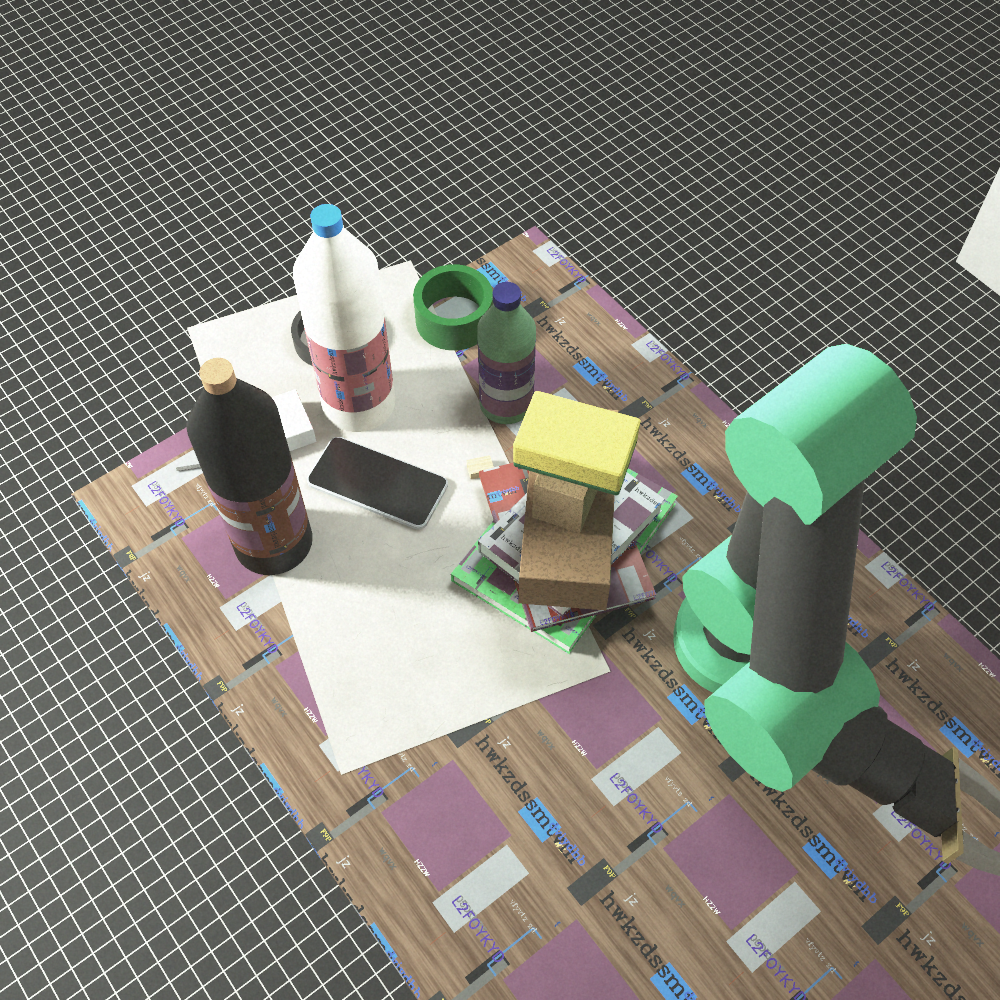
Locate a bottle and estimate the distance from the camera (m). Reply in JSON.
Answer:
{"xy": [506, 356], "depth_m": 1.316}

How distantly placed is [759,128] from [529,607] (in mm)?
1847

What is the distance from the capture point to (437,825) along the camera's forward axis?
118.1cm

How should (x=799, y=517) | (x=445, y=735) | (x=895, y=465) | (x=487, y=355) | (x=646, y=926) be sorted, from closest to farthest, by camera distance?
(x=799, y=517)
(x=646, y=926)
(x=445, y=735)
(x=487, y=355)
(x=895, y=465)

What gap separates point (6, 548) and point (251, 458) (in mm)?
1250

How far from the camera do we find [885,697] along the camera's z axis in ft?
4.095

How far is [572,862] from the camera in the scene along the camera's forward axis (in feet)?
3.811

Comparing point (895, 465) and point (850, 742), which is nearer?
point (850, 742)

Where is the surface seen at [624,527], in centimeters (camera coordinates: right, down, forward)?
(13.4, 2.9, 129.1)

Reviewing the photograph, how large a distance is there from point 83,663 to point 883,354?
5.331ft

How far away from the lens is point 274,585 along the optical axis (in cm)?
131.8

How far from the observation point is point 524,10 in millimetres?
2964

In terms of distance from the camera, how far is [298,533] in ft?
4.228

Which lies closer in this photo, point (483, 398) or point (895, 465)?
point (483, 398)

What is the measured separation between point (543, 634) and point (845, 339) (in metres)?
1.399

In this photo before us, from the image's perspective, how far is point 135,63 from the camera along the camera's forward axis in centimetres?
286.7

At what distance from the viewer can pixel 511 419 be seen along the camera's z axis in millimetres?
1419

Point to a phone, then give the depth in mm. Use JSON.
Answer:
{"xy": [378, 482], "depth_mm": 1376}

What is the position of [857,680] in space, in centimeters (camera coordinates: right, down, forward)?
(29.4, 14.8, 99.0)
